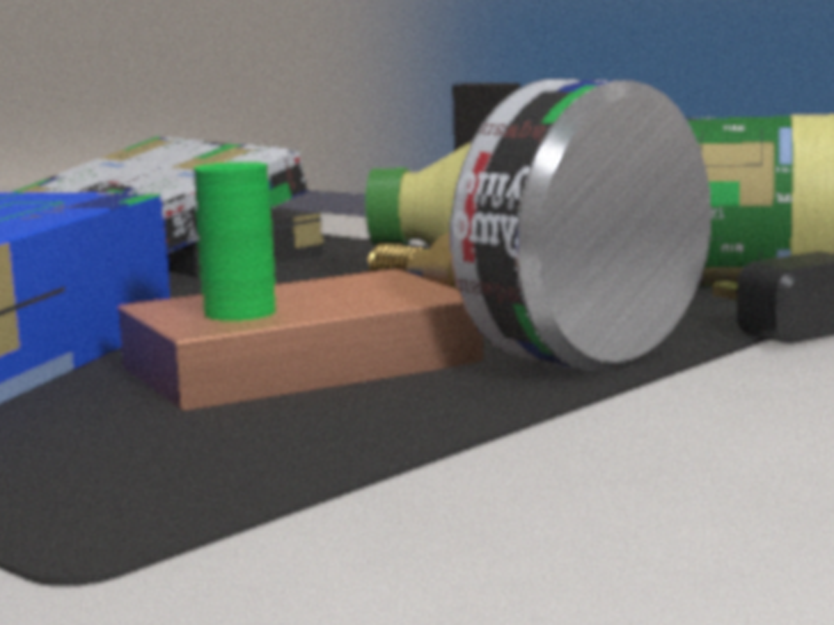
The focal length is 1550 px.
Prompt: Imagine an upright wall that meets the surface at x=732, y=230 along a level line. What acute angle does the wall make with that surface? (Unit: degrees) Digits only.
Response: 10

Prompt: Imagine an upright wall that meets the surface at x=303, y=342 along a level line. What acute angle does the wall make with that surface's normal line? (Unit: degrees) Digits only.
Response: 90

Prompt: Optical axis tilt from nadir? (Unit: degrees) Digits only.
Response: 78

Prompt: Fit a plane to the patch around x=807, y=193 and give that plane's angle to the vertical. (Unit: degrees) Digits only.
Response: 14

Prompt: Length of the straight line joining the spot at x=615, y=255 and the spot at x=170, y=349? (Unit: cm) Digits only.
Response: 13

